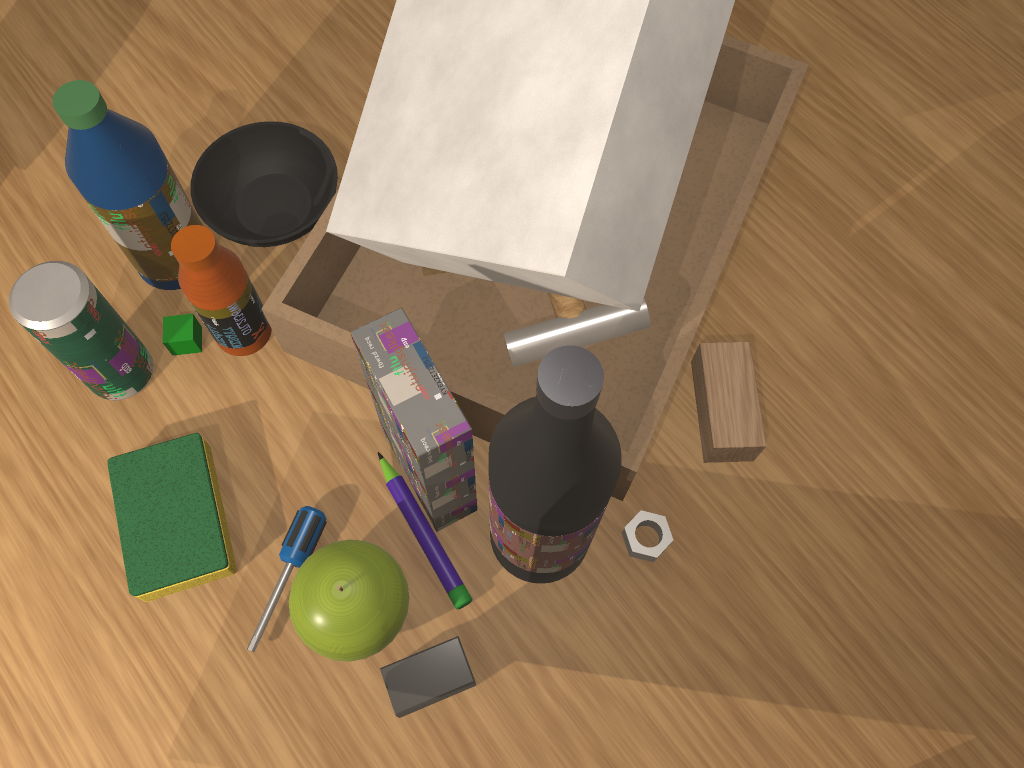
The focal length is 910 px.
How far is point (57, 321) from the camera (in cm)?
60.2
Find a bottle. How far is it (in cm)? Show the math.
Pixel: (125, 181)
Edges: (91, 208), (164, 156)
Span in the image = sqrt((164 - 91)**2 + (208 - 156)**2) = 90 px
Actual span ~ 6.4 cm
Distance = focal length * actual span / span in the image = 910 * 6.4 / 90 = 64.7 cm
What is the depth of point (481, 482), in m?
0.701
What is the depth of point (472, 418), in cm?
68.1
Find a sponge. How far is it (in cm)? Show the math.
Pixel: (170, 517)
Edges: (153, 445), (184, 589)
Span in the image = sqrt((184 - 153)**2 + (589 - 445)**2) = 147 px
Actual span ~ 11.0 cm
Distance = focal length * actual span / span in the image = 910 * 11.0 / 147 = 68.1 cm
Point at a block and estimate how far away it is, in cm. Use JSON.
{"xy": [182, 334], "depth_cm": 72.0}
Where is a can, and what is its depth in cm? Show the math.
Pixel: (81, 329)
Edges: (56, 357), (109, 304)
Span in the image = sqrt((109 - 56)**2 + (357 - 304)**2) = 75 px
Actual span ~ 5.2 cm
Distance = focal length * actual span / span in the image = 910 * 5.2 / 75 = 63.1 cm
